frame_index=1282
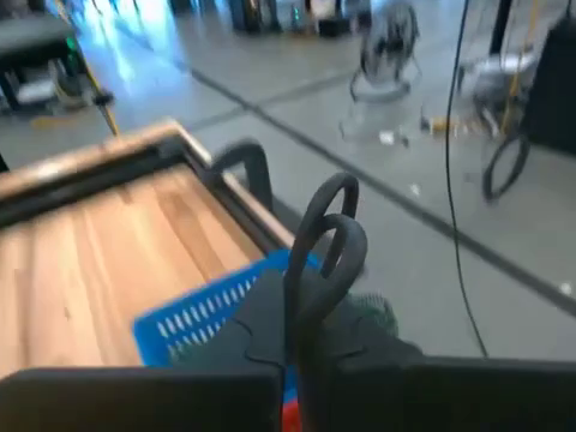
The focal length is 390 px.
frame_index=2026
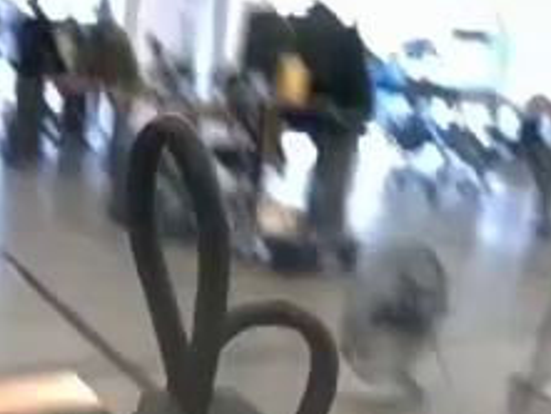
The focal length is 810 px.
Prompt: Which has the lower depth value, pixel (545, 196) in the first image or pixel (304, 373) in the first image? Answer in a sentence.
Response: Of the two, pixel (545, 196) in the first image and pixel (304, 373) in the first image, the one nearest the camera is pixel (304, 373) in the first image.

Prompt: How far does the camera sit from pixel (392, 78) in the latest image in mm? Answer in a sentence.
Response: Pixel (392, 78) in the latest image has a depth from the camera of 5392 millimeters.

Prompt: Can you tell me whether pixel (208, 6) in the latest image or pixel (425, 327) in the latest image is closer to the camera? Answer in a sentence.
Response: In the depth comparison of pixel (208, 6) in the latest image and pixel (425, 327) in the latest image, the closer one is pixel (425, 327) in the latest image.

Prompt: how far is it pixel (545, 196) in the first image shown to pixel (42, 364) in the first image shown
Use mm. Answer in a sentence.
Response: Between pixel (545, 196) in the first image shown and pixel (42, 364) in the first image shown, the distance is 2050 millimeters.

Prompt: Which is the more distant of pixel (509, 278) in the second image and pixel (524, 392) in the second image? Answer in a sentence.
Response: Comparing pixel (524, 392) in the second image and pixel (509, 278) in the second image, the more distant object is pixel (509, 278) in the second image.

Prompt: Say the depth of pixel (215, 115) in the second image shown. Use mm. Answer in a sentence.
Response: The distance between the lens and pixel (215, 115) in the second image shown is 5089 millimeters.

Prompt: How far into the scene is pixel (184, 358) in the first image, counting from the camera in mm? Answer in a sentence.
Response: Pixel (184, 358) in the first image appears at a camera distance of 270 millimeters.

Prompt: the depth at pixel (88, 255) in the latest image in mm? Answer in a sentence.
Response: The depth of pixel (88, 255) in the latest image is 4561 millimeters.

